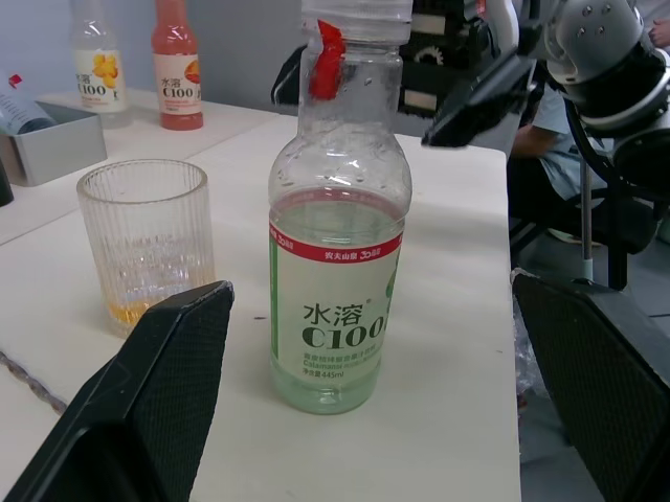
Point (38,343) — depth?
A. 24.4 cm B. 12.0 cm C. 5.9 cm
A.
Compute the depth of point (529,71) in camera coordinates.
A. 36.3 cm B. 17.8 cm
B.
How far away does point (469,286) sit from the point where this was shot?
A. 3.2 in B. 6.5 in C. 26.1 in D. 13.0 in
D.
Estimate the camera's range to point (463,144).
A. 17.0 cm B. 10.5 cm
A.
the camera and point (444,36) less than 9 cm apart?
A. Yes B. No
B.
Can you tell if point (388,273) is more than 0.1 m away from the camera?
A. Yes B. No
A.
